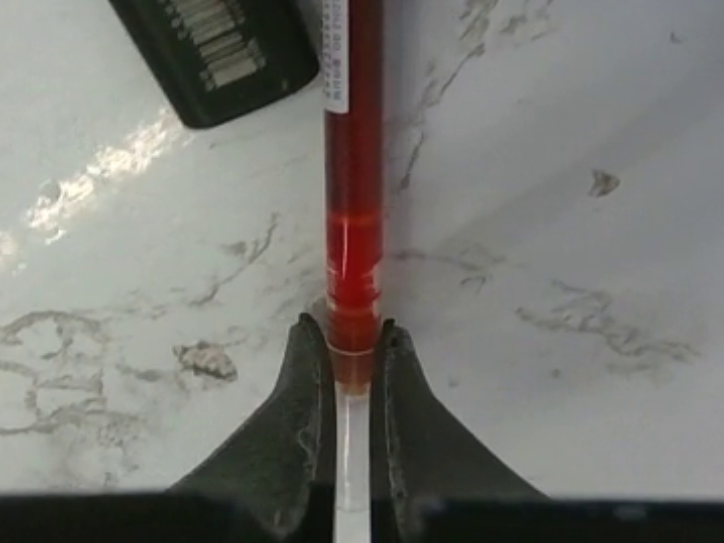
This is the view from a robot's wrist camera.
Prompt: Camera-to-pixel 593,299 range? Reply in plain English.
Response: 154 millimeters from the camera.

Prompt: Straight-line distance, pixel 593,299 to pixel 59,249? Reply in plain English.
Response: It comes to 101 millimeters.

Prompt: Estimate how far from the lens pixel 438,49 is. Reply in plain English.
Response: It's 129 millimeters away.

Prompt: Order pixel 402,315 and pixel 303,75 by distance to the camera: which is closest? Reply in plain English.
Response: Pixel 303,75, I think.

Prompt: Range to pixel 59,249? Reply in plain English.
Response: Looks like 142 millimeters.

Prompt: depth of pixel 650,358
Reply in plain English.
Response: It's about 161 millimeters away.

